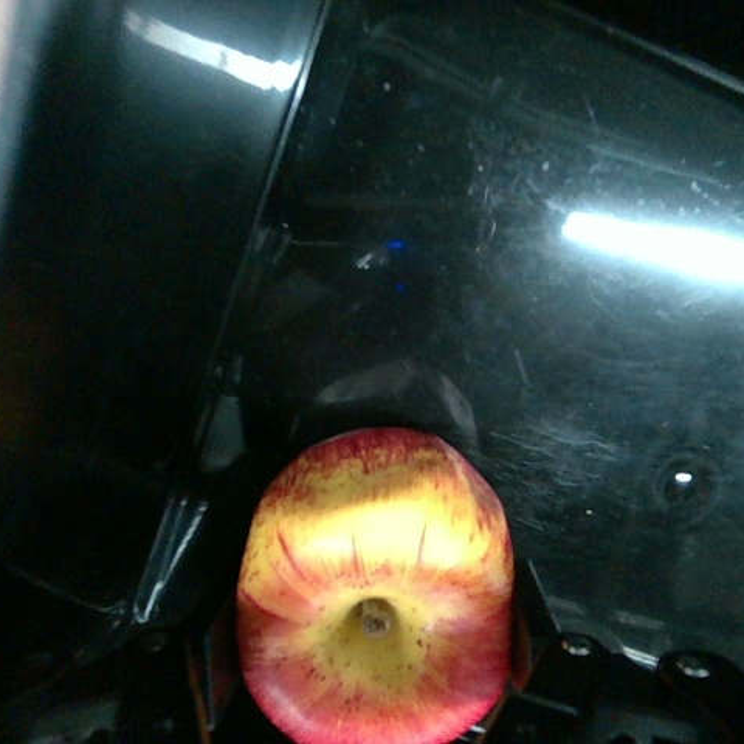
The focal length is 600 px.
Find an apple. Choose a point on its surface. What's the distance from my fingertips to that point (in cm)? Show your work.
Where the fingertips would meet: at (379, 605), depth ≈ 16.4 cm
Apple: at (375, 582), depth ≈ 12.3 cm
Ahead = object depth - fingertip depth = 12.3 - 16.4 = -4.1 cm
Right of the fingertips ≈ 0.2 cm
Down from the fingertips ≈ -2.0 cm
Total distance = √(ahead² + right² + down²) = √((-4.1)² + 0.2² + (-2.0)²) = 4.6 cm
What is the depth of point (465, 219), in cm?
16.7
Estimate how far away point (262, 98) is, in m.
0.16
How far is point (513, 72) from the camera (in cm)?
15.8
